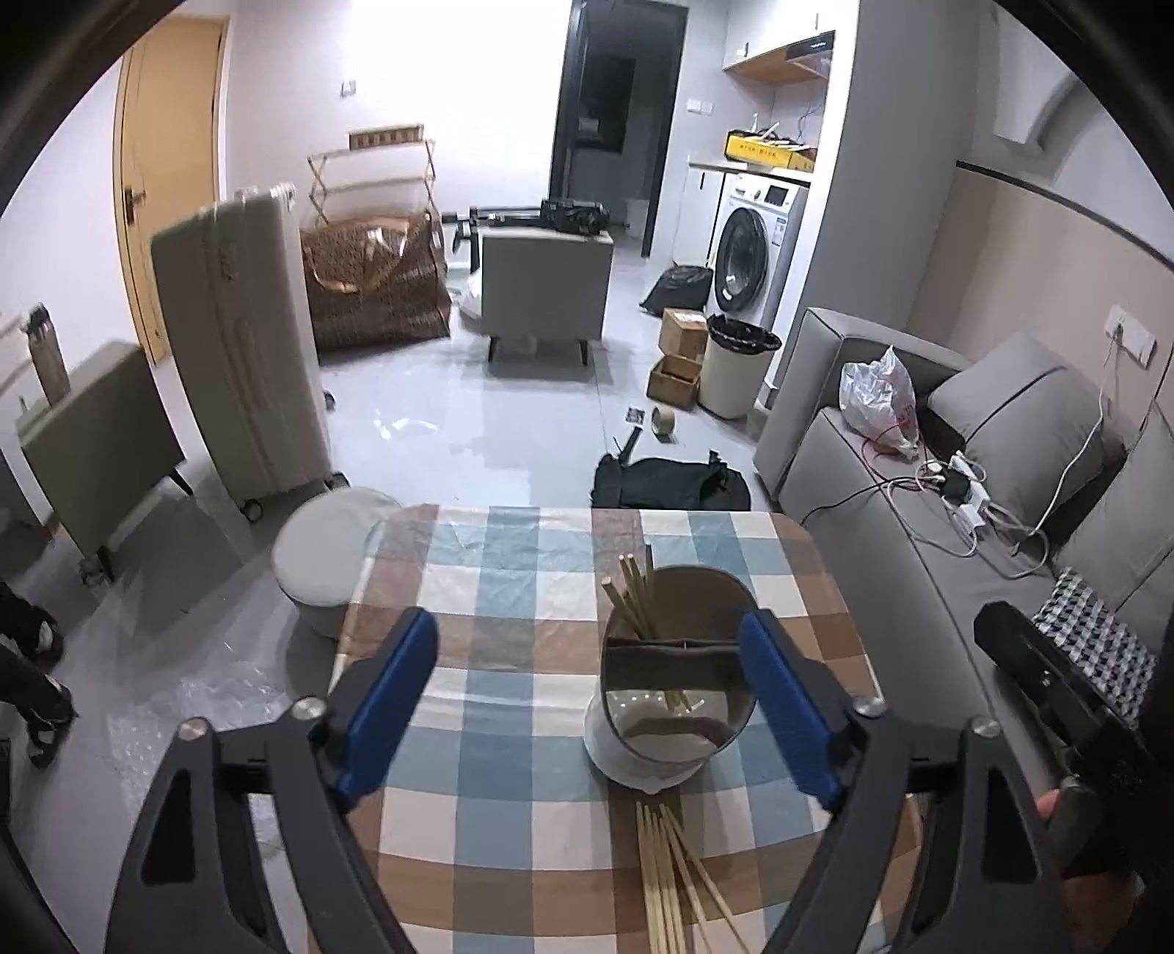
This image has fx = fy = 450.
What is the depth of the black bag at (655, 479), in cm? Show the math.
Actual size ≈ 36.3 cm
Endpoints: (594, 478), (745, 481)
Size in pixels = √((745 − 594)² + (481 − 478)²) = 151 px
Depth = focal length × actual size ÷ size in pixels = 450 × 36.3 ÷ 151 = 108.2 cm
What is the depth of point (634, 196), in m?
4.097
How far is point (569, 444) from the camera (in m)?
1.284
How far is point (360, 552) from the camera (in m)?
0.690
